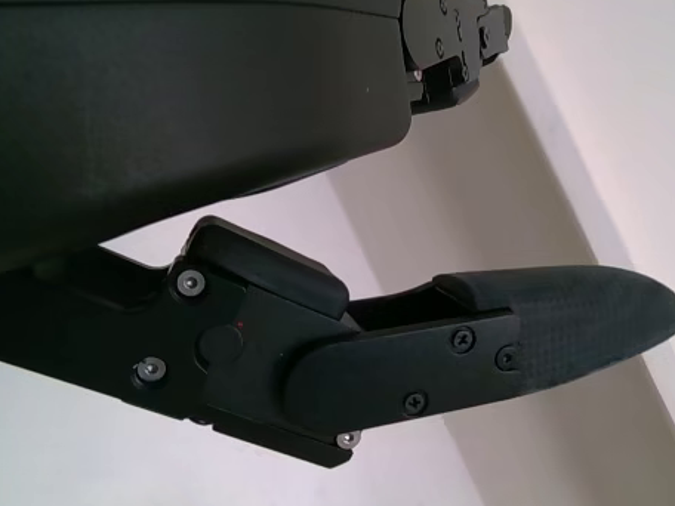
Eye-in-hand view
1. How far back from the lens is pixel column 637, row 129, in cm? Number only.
42.8
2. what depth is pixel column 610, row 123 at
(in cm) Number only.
42.9
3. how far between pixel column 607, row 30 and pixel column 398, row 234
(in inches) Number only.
8.5
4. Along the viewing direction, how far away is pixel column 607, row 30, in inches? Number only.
16.5
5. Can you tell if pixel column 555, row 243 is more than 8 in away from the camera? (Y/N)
Y
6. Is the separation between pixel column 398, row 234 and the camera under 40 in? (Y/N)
Y
